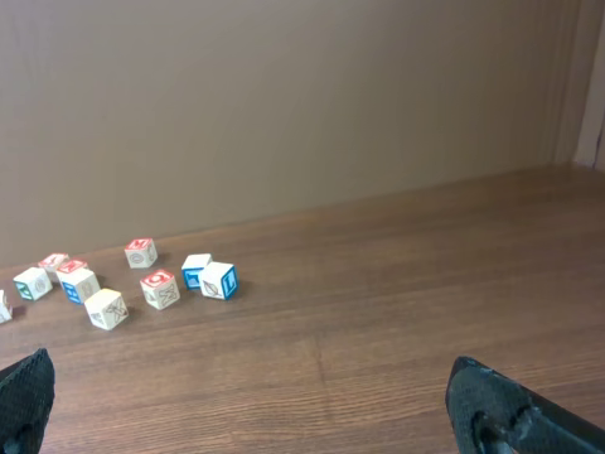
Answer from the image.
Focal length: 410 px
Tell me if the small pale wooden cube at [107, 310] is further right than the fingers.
Nope.
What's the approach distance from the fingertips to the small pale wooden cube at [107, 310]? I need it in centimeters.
About 28.6 cm, forward only.
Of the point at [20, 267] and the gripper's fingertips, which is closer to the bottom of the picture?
The gripper's fingertips are closer to the bottom edge than the point at [20, 267].
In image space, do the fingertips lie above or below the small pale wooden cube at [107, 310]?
In the picture, the fingertips are below the small pale wooden cube at [107, 310].
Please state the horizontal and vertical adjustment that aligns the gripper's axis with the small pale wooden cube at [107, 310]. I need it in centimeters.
Go 15.5 cm left and 19.3 cm down.
